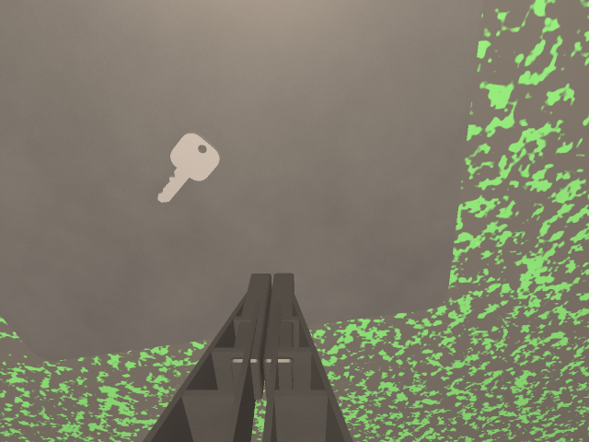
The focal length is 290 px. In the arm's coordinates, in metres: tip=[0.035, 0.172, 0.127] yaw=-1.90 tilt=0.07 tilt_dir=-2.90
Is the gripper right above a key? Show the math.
Key: pixel (190, 163)
Going straight down, the gripper lands at: (276, 227)
Offset right in the picture ≈ -0.039 m
Offset up in the picture ≈ 0.038 m
Picture right, in the arm's axes = (cos(yaw), sin(yaw)) = (cos(-1.90), sin(-1.90)) = (-0.323, -0.946)
Picture up, in the arm's axes = (-sin(yaw), cos(yaw)) = (0.946, -0.323)
Move = offset right * picture right + offset up * picture up = -0.039 * (-0.323, -0.946) + 0.038 * (0.946, -0.323) = (0.049, 0.025) m
New position = tip + move = (0.035, 0.172) + (0.049, 0.025) = (0.084, 0.197) m
Length of the move = sqrt(0.049^2 + 0.025^2) = 0.055 m
Lined up (within 0.02 m)? 0.055 >= 0.02, so no
